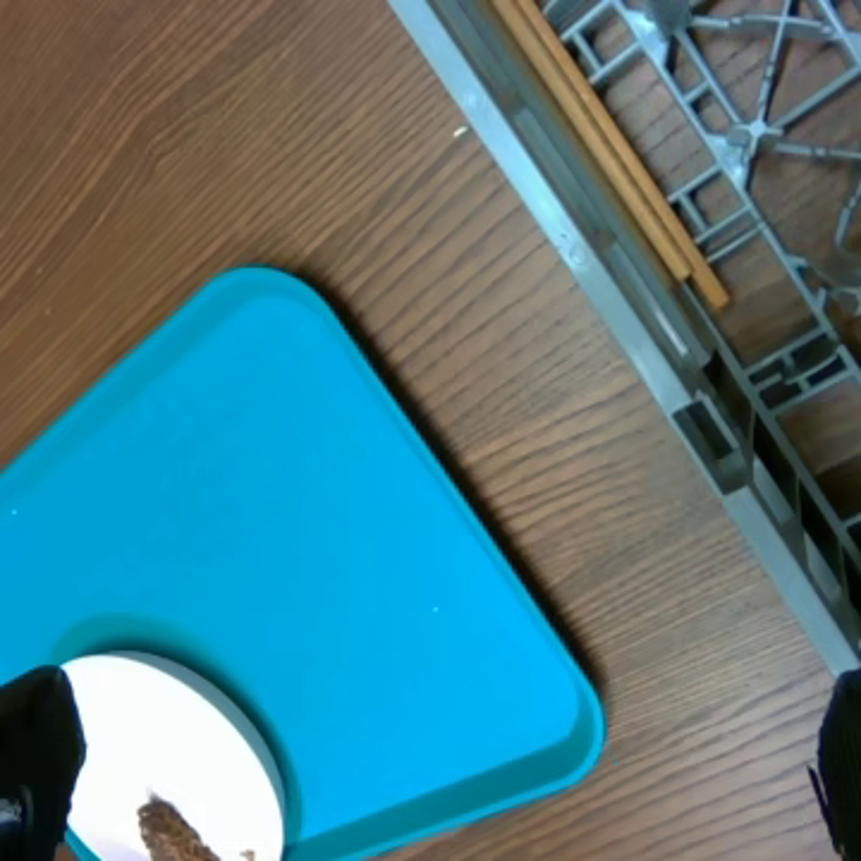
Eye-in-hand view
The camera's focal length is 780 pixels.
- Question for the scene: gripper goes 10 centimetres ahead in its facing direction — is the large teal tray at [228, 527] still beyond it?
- Yes.
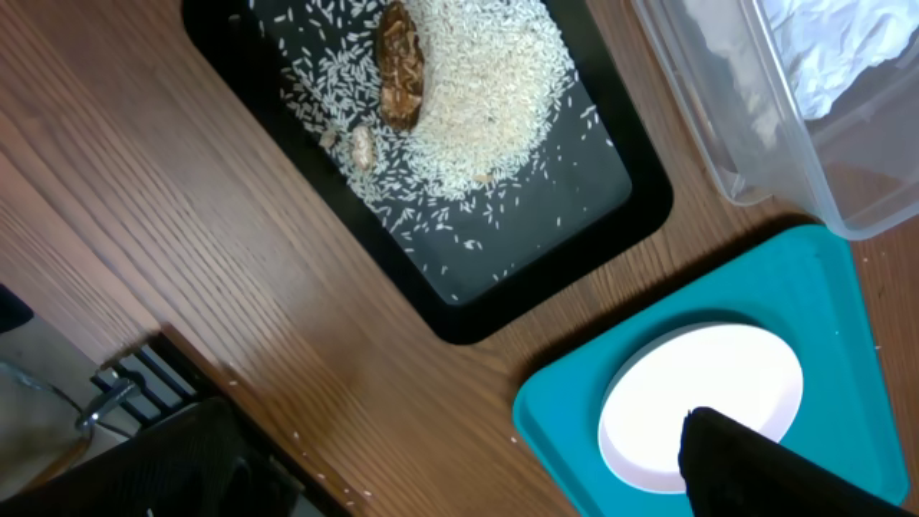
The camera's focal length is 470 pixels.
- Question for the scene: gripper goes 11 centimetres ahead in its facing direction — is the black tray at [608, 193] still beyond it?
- Yes.
